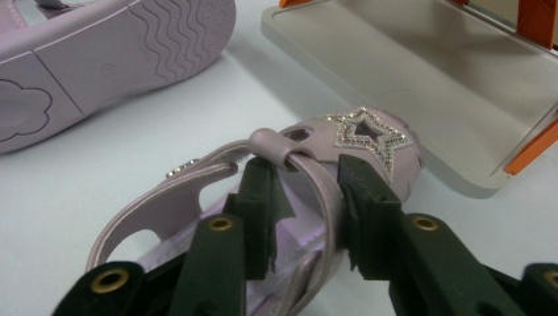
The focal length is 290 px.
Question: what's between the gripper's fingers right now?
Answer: the strap of a pale pinkish-purple sandal.

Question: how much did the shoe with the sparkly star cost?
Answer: can't tell from a photo

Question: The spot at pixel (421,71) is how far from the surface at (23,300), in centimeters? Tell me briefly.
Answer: It's about 30.1 cm.

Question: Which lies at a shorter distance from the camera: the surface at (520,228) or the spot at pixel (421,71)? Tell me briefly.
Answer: I'd say the surface at (520,228).

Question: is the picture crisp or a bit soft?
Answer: a bit soft and grainy

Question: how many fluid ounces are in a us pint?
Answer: 16 fluid ounces

